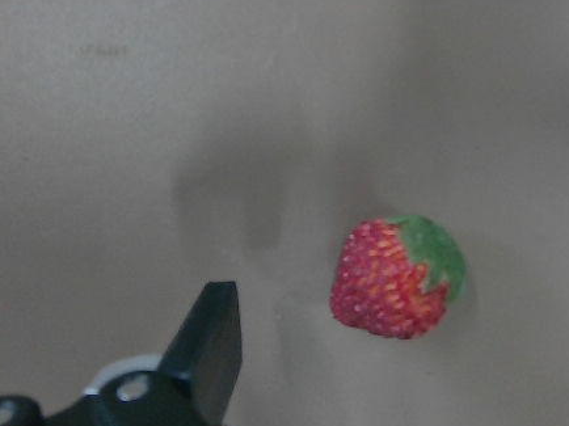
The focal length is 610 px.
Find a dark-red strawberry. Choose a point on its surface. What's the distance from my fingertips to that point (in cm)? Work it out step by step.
Where the fingertips would meet: at (421, 298), depth ≈ 15.9 cm
Dark-red strawberry: at (400, 273), depth ≈ 15.2 cm
Forward = object depth - fingertip depth = 15.2 - 15.9 = -0.7 cm
Right of the fingertips ≈ -0.6 cm
Down from the fingertips ≈ -0.8 cm
Total distance = √(forward² + right² + down²) = √((-0.7)² + (-0.6)² + (-0.8)²) = 1.2 cm
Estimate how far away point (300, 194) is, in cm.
16.8
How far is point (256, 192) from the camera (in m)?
0.165
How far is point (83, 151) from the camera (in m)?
0.154
